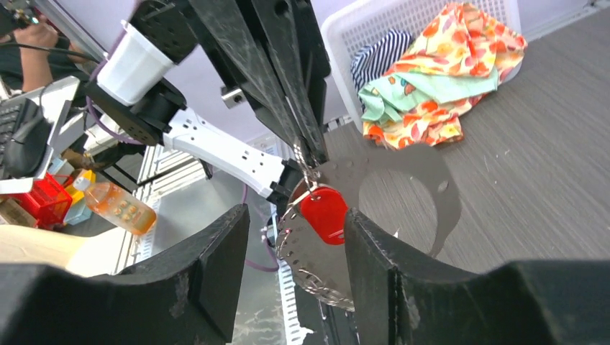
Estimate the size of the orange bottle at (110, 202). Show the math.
True span ≈ 20.4 cm
Endpoints: (75, 180), (151, 227)
Apparent span = √((151 - 75)² + (227 - 180)²) = 89 px
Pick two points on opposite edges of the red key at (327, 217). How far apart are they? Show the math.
True span ≈ 2.0 cm
Endpoints: (314, 229), (344, 202)
Apparent span = √((344 - 314)² + (229 - 202)²) = 40 px
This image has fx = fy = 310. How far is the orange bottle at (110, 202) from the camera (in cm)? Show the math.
Depth = focal length · true span / apparent span = 310 · 20.4 / 89 = 71.1 cm
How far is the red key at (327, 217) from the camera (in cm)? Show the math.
Depth = focal length · true span / apparent span = 310 · 2.0 / 40 = 15.5 cm
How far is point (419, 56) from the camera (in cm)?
62.7
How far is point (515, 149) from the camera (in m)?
0.539
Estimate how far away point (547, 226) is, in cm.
45.1
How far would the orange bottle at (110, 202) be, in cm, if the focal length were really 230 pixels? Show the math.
Depth = focal length · true span / apparent span = 230 · 20.4 / 89 = 52.7 cm
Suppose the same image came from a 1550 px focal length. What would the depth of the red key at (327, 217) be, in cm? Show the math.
Depth = focal length · true span / apparent span = 1550 · 2.0 / 40 = 77.5 cm
